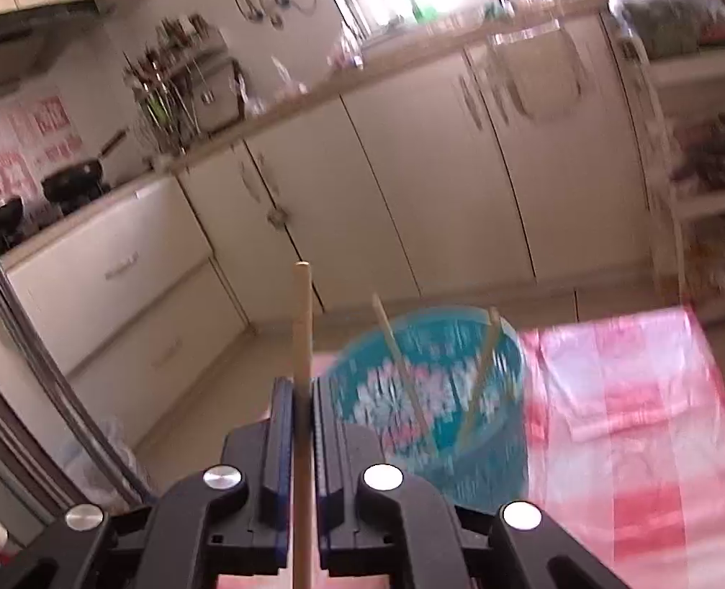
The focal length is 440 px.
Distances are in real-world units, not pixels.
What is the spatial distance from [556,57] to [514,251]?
571 mm

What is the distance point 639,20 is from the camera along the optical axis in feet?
2.005

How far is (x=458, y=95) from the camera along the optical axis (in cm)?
103.8

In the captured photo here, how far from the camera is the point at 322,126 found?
3.991 ft

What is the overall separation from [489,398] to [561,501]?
124 mm

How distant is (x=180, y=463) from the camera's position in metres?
1.208

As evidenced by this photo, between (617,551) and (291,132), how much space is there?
127.9 centimetres

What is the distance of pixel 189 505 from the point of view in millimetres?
69

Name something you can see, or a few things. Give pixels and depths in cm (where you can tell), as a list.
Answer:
- teal cut-out basket [437, 399]: 30.8 cm
- wooden chopstick [302, 335]

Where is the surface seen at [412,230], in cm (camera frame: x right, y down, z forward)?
(15.1, -18.9, 130.1)

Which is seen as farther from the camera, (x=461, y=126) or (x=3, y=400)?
(x=461, y=126)

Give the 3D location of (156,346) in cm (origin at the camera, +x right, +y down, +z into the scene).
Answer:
(-67.9, 17.8, 135.2)

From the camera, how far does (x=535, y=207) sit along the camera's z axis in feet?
3.669

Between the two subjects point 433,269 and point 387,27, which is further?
point 387,27

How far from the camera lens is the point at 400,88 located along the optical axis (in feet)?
3.550

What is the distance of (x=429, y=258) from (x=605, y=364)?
960 millimetres

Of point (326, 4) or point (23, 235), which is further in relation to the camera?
point (326, 4)

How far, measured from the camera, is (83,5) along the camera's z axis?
1.195 metres
